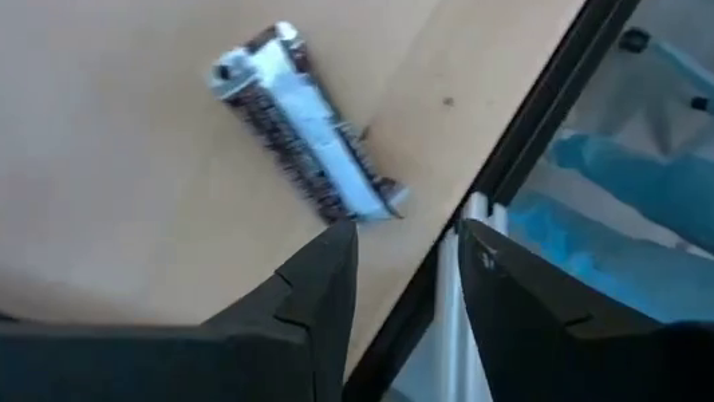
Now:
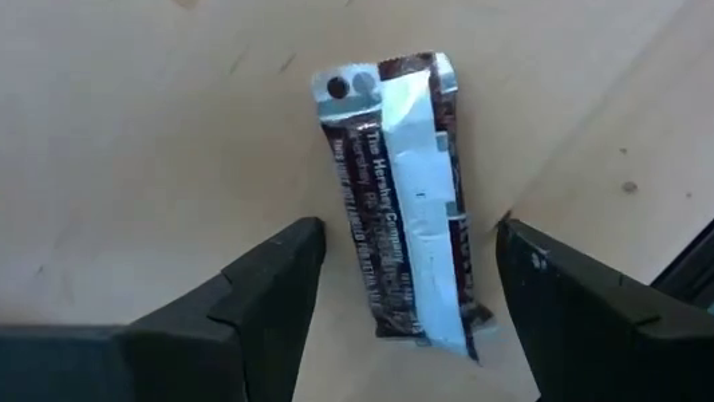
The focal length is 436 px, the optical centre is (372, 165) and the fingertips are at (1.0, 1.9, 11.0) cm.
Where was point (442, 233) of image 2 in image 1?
[334, 140]
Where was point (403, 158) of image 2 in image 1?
[286, 101]
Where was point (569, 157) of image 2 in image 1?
[403, 83]
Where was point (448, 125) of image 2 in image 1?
[305, 67]
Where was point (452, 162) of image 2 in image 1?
[319, 89]
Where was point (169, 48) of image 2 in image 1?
[89, 26]
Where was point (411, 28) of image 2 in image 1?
[266, 4]
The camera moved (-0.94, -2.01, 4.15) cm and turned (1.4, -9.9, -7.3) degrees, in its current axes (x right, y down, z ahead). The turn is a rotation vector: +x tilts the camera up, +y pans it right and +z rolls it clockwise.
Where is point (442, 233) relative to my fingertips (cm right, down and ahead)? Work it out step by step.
Same point in image 1: (334, 140)
Lens distortion: small
Corrected for the turn = (334, 140) rotated by (-1.4, 9.9, 7.3) degrees = (412, 151)
Disparity in y = 151 - 233 = -82 px
Pixels from centre = 151 - 165 = -14 px
Depth = (focal length * move down - pixels from centre * move ahead) / disparity = (436 * (-2.01) - (-14) * 4.15) / (-82) = (-876.36 - (-58.1)) / (-82) = -818.26 / (-82) = 10.0 cm
Right of the camera = (x - centre x) * depth / focal length = (442 - 372) * 10.0 / 436 = 1.6 cm
Down from the camera = (y - centre y) * depth / focal length = (233 - 165) * 10.0 / 436 = 1.6 cm
From the fingertips = (right, down, depth) - fingertips = (1.6, 1.6, 10.0) - (1.0, 1.9, 11.0) = (0.6, -0.3, -1.0) cm
Between the fingers? yes
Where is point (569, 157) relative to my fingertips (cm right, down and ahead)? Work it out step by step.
Same point in image 1: (403, 83)
Lens distortion: small
Corrected for the turn = (403, 83) rotated by (-1.4, 9.9, 7.3) degrees = (490, 101)
Disparity in x = 490 - 569 = -79 px
Pixels from centre = 490 - 372 = 118 px
Depth = (focal length * move right - pixels from centre * move ahead) / disparity = (436 * (-0.94) - 118 * 4.15) / (-79) = (-409.84 - 489.7) / (-79) = -899.54 / (-79) = 11.4 cm
Right of the camera = (x - centre x) * depth / focal length = (569 - 372) * 11.4 / 436 = 5.2 cm
Down from the camera = (y - centre y) * depth / focal length = (157 - 165) * 11.4 / 436 = -0.2 cm
From the fingertips = (right, down, depth) - fingertips = (5.2, -0.2, 11.4) - (1.0, 1.9, 11.0) = (4.2, -2.1, 0.4) cm
Between the fingers? no
